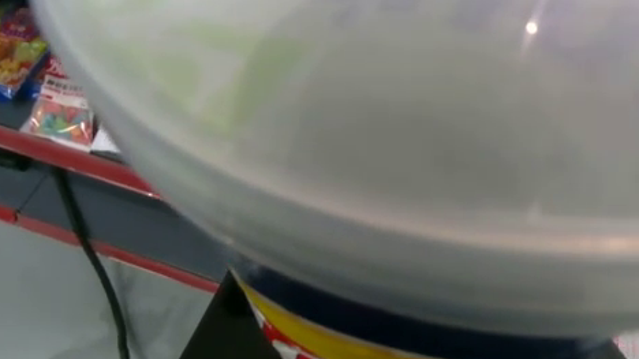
Between the spot at (114, 160) and the spot at (66, 236), the object deeper in the scene is the spot at (66, 236).
The spot at (160, 235) lies at roughly 1144mm from the camera.
The picture puts the spot at (180, 240) at a depth of 1138mm.
The picture puts the spot at (23, 70) at a depth of 845mm.
The spot at (3, 74) sits 837mm from the camera.
From the viewpoint of this photo, the spot at (12, 339) is 1121mm away.
From the spot at (23, 70) to the spot at (66, 236) it is 475mm.
